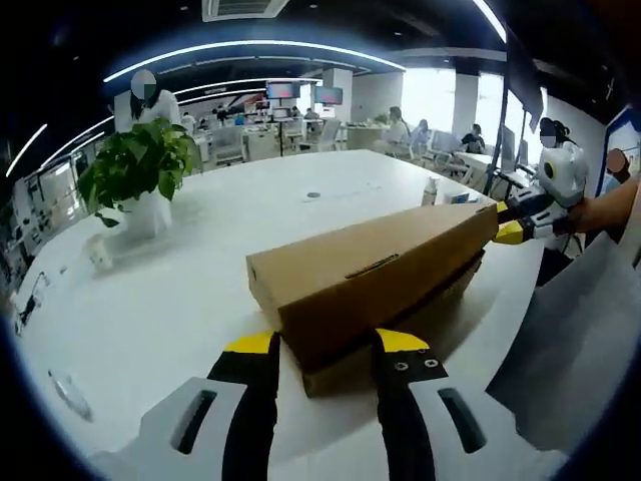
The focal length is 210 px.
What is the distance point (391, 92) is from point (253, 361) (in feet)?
21.388

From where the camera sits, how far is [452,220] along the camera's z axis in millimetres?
176

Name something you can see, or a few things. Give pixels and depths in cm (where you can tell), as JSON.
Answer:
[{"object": "potted plant", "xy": [140, 170]}, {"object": "shoe box", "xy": [371, 276], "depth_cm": 11.1}, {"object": "white counter", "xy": [180, 301], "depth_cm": 27.0}]

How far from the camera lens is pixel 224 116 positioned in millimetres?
5001

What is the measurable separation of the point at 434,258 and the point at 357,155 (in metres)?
1.105

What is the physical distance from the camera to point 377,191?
0.656m

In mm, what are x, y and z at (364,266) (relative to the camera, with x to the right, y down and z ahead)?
(20, 15, 117)

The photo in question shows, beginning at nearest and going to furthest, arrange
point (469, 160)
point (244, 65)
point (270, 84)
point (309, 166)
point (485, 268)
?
point (485, 268), point (309, 166), point (469, 160), point (270, 84), point (244, 65)

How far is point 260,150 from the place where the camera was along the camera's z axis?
281.3 centimetres

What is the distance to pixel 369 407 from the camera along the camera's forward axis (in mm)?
167

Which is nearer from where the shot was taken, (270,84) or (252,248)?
(252,248)

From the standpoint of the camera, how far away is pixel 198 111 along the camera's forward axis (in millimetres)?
4962

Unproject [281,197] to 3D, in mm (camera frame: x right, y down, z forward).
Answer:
(-133, -118, 601)

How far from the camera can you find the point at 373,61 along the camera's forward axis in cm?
413.6

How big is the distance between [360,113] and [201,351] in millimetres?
7111

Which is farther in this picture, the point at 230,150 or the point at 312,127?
the point at 312,127

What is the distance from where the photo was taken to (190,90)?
4.236 m

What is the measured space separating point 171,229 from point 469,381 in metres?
0.678
